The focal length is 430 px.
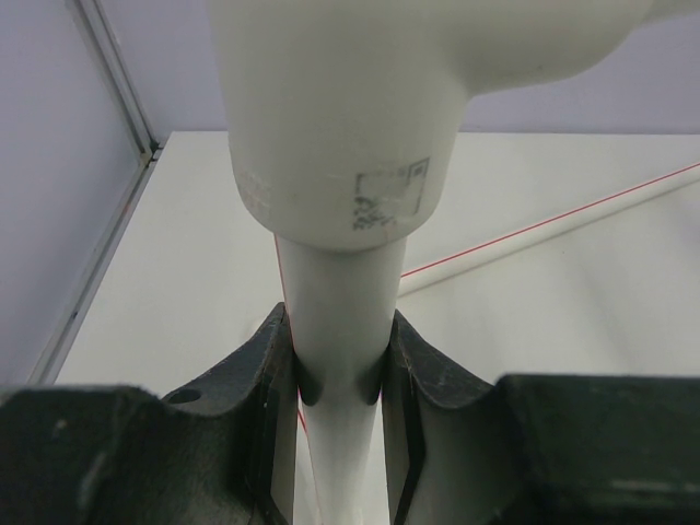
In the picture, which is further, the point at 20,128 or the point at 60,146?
the point at 60,146

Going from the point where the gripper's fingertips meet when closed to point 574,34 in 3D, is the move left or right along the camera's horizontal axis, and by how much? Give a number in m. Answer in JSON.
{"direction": "right", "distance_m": 0.031}

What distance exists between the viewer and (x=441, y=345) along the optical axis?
0.436 meters

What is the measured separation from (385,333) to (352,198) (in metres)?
0.054

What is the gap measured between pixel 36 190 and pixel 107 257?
4.24 inches

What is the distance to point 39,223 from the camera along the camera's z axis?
47.8cm

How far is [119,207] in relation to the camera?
0.613 meters

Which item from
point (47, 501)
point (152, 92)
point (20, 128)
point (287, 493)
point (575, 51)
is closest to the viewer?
point (47, 501)

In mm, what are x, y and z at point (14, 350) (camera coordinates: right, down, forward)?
(-354, 90, 447)

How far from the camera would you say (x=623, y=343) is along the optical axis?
1.426ft

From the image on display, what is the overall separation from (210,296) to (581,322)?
15.78 inches

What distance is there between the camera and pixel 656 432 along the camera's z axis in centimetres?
3.3

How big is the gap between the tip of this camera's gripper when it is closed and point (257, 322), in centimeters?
32.1

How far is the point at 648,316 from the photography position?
45.5 centimetres

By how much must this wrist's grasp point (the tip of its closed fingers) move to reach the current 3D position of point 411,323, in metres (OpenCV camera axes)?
(0.067, 0.043, 0.303)

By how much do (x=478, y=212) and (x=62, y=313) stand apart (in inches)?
20.79

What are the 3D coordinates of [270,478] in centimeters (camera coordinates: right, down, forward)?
(-1.4, 3.7, 7.4)

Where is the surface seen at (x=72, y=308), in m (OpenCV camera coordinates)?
(-0.338, 0.053, 0.516)

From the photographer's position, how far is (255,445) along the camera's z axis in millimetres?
64

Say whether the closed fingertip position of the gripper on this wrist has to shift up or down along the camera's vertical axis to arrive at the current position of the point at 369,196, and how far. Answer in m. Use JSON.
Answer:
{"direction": "up", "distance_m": 0.028}

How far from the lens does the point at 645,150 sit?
63.7 centimetres

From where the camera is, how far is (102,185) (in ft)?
1.932

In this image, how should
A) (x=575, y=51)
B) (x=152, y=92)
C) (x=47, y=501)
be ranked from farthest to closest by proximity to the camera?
(x=152, y=92) > (x=575, y=51) > (x=47, y=501)

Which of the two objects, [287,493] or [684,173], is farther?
[684,173]

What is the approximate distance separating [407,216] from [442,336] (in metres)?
0.392

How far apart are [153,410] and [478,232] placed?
529 millimetres
